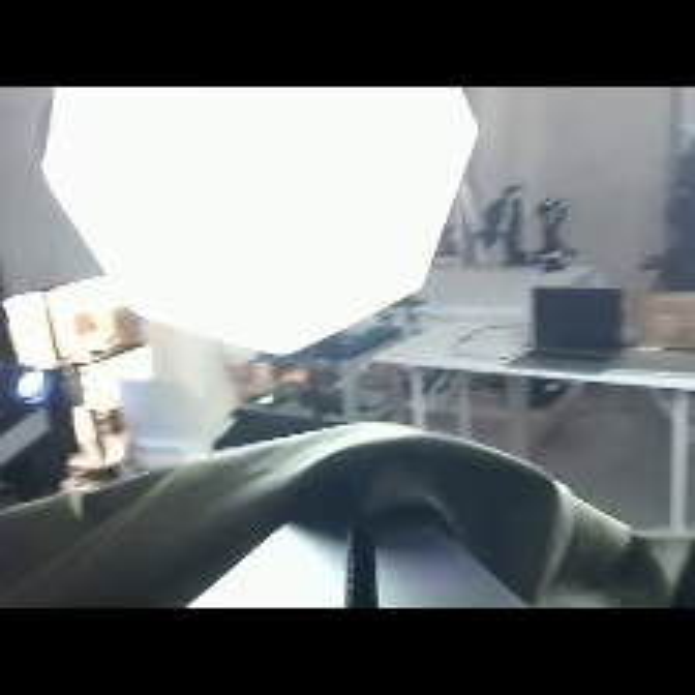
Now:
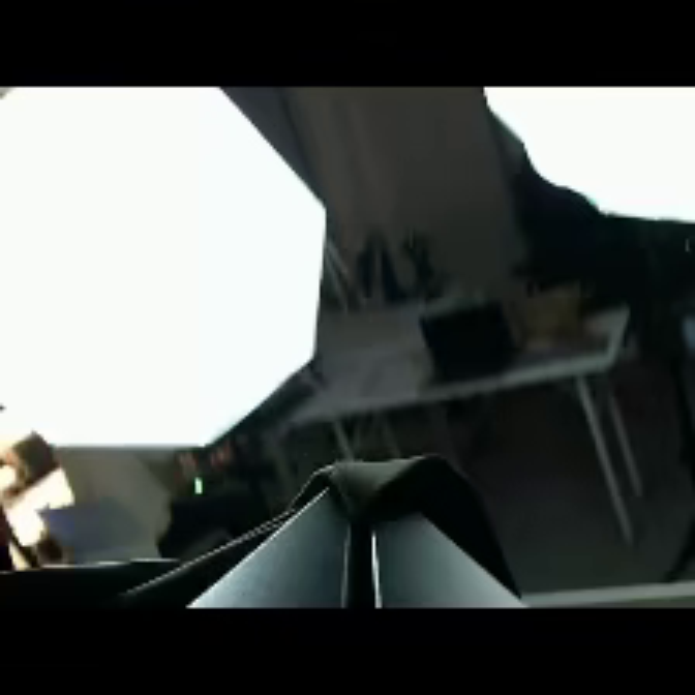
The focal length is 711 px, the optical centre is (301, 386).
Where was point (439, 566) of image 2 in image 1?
on the gripper
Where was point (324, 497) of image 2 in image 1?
on the gripper
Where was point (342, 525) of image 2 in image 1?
on the gripper
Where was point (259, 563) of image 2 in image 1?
on the gripper
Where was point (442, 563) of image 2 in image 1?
on the gripper
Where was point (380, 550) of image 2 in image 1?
on the gripper
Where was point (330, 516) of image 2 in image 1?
on the gripper
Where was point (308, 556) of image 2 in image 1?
on the gripper
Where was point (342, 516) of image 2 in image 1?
on the gripper
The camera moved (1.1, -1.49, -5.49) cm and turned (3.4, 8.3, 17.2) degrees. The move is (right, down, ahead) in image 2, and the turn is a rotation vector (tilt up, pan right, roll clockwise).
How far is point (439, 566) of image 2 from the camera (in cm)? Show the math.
In image 1: it moves with the camera, so can't triangulate
Estimated depth ≈ 11.6 cm
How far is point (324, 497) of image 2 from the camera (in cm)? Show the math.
In image 1: it moves with the camera, so can't triangulate
Estimated depth ≈ 14.8 cm
